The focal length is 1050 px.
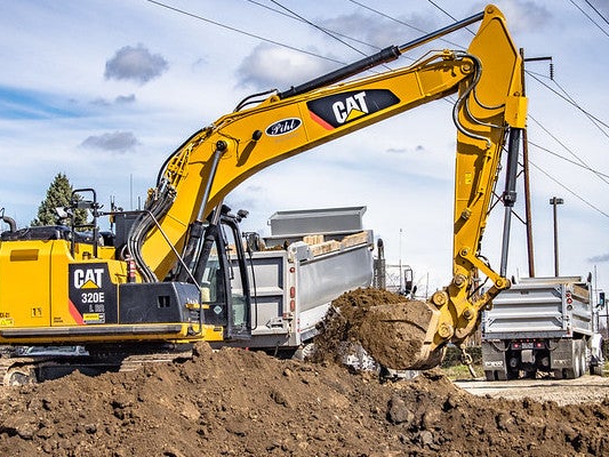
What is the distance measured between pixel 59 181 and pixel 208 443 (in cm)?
3360

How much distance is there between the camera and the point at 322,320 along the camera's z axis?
49.8 ft

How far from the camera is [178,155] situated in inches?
523

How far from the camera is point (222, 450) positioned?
9.83 metres

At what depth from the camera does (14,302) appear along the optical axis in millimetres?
12260

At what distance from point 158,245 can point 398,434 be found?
3.85 meters

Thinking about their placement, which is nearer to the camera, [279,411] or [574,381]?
[279,411]

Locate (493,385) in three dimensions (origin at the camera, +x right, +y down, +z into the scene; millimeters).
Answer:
(4107, 3423, 22960)

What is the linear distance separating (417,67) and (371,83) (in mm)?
602

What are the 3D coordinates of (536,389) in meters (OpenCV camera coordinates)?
(4.67, 3.23, 21.23)

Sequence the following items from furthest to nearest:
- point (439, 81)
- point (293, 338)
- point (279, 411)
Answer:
1. point (293, 338)
2. point (439, 81)
3. point (279, 411)

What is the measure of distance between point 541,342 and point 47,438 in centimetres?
1628

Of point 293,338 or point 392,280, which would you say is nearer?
point 293,338

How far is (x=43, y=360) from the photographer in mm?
13010

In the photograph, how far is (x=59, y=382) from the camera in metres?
11.1

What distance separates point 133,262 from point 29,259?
1.21m

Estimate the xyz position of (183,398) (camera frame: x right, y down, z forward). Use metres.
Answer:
(-1.23, 1.72, 10.67)

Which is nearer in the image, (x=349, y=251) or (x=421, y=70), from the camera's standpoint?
(x=421, y=70)

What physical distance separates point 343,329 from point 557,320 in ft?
37.6

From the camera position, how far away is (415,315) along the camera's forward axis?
12.2m

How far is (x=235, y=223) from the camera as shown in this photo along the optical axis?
14.3m

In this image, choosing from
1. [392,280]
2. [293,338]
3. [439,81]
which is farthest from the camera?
[392,280]

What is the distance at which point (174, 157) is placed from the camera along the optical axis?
523 inches
